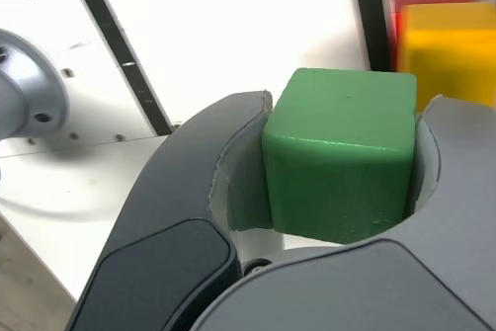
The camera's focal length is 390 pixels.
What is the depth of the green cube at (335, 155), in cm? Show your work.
True size ≈ 3.7 cm
Edges: (263, 152), (413, 160)
Size in pixels = √((413 - 263)² + (160 - 152)²) = 150 px
Distance from the camera = focal length × true size / size in pixels = 390 × 3.7 / 150 = 9.6 cm
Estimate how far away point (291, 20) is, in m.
0.253
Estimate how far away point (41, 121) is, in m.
0.339
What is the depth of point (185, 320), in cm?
6.1
